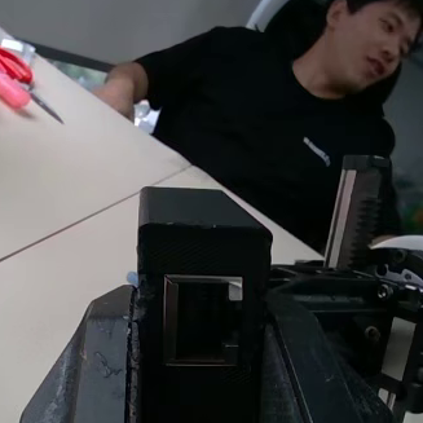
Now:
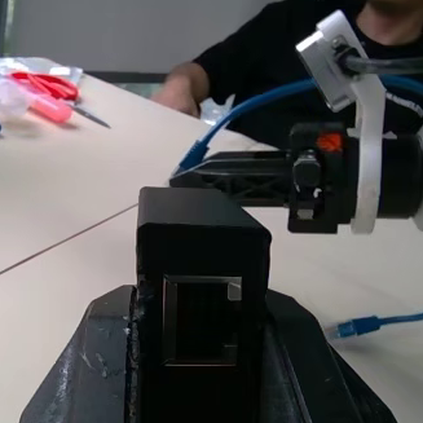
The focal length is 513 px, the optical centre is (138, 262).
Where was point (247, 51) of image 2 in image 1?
[188, 65]
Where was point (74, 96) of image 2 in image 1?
[28, 79]
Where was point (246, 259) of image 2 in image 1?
on the gripper
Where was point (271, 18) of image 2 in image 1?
[215, 40]
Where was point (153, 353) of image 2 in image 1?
on the gripper
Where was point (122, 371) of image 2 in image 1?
on the gripper
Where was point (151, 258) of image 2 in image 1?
on the gripper
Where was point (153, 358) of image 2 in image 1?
on the gripper
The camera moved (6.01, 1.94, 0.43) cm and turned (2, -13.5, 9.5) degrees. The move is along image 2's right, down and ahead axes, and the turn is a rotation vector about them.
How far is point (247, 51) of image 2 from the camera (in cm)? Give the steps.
Same point in image 1: (188, 65)
Lens distortion: small
Corrected for the turn = (188, 65) rotated by (-2, 13.5, -9.5) degrees = (279, 61)
Shift in x = 279 - 247 = 32 px
Pixels from centre = 279 - 138 = 141 px
Depth = (focal length · move right - pixels from centre · move ahead) / shift = (513 · 6.01 - 141 · 0.43) / 32 = (3083.13 - 60.63) / 32 = 3022.5 / 32 = 94.5 cm
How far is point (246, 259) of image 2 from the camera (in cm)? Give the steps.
Same point in image 1: it moves with the camera, so can't triangulate
Depth by eye ≈ 7.8 cm
